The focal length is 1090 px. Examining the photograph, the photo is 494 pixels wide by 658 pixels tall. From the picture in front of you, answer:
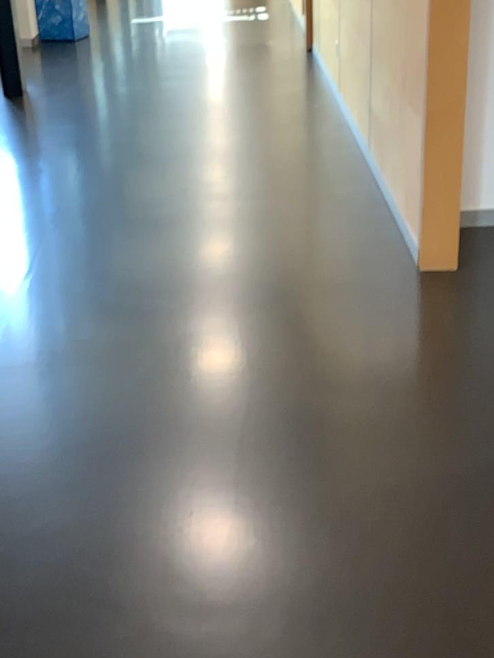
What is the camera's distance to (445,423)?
318 centimetres

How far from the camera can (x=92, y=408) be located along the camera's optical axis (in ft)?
10.9

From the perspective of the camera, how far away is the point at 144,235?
4835 millimetres

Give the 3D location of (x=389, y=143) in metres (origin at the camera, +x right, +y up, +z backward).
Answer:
(0.64, 0.84, -4.93)

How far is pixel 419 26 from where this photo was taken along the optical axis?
3.97 m

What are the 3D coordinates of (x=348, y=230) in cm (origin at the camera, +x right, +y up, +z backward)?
(45, 44, -481)

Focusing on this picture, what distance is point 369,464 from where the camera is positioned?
2975 mm

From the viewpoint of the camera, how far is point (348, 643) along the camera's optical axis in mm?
2290

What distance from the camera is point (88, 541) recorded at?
8.79 feet

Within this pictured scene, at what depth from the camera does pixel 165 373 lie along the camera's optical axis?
139 inches

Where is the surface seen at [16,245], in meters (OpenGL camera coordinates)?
(-1.00, 0.36, -4.74)

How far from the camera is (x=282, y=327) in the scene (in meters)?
3.86

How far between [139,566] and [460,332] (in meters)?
1.66

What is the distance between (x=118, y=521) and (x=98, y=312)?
1402 mm
